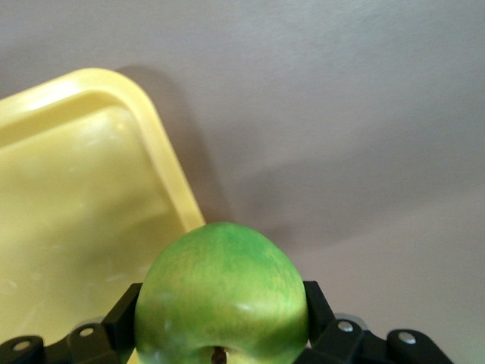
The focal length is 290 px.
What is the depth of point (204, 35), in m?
0.198
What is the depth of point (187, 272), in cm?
11.6
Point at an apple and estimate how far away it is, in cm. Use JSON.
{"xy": [223, 292], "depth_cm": 11.0}
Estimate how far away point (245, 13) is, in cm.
19.4
